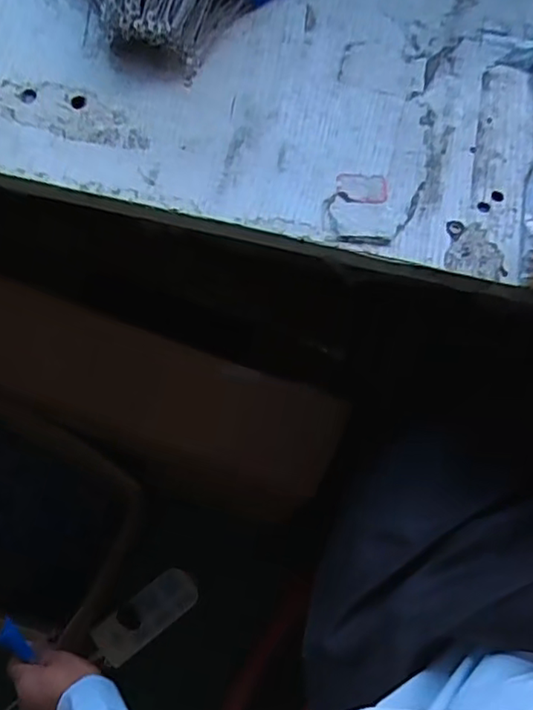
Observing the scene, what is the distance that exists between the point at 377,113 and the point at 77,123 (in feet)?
0.73

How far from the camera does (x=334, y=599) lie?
0.45m

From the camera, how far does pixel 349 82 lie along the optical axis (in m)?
0.52

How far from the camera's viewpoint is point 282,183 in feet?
1.52

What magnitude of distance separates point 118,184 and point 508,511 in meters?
0.38

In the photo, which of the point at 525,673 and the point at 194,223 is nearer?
the point at 525,673

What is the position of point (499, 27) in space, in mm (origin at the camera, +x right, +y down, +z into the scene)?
(175, -247, 560)

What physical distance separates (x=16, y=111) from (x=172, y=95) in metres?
0.12

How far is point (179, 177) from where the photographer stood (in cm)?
45.1

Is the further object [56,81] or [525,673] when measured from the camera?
[56,81]

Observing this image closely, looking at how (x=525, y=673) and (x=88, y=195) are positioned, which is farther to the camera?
(x=88, y=195)

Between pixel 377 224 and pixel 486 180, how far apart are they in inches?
3.66

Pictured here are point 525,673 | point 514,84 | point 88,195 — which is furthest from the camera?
point 514,84

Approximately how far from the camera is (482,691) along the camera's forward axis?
268 millimetres

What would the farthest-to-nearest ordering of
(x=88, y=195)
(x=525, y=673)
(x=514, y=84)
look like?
(x=514, y=84) → (x=88, y=195) → (x=525, y=673)

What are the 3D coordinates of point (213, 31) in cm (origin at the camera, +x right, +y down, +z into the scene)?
(-4.7, -23.9, 51.3)

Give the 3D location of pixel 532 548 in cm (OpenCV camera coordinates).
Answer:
(18.4, 14.0, 43.0)

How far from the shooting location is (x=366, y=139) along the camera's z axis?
0.49 meters

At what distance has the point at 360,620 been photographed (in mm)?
410

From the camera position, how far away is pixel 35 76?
0.47 meters

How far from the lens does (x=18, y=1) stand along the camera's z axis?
503 mm

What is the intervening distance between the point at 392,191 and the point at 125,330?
32.7cm

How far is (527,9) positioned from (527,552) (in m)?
0.43
